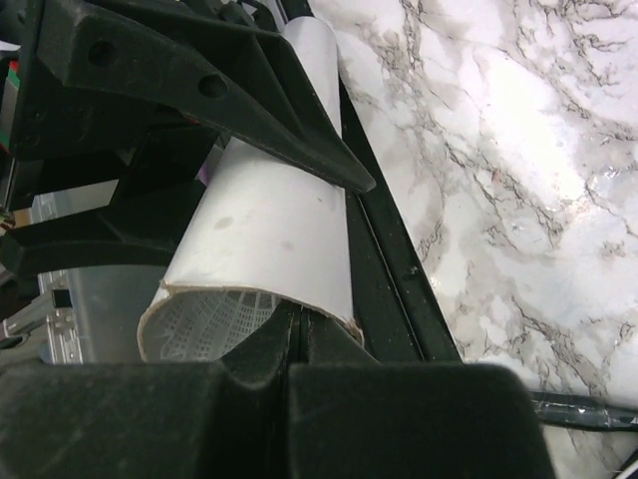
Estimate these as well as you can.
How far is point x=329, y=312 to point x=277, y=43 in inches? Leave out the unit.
4.8

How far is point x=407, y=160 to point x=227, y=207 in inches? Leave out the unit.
11.2

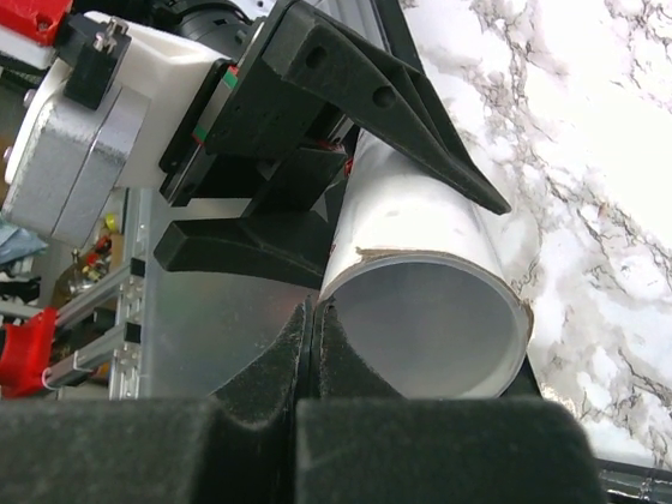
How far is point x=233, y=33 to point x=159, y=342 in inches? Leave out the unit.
23.2

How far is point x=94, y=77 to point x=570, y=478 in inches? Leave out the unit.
5.1

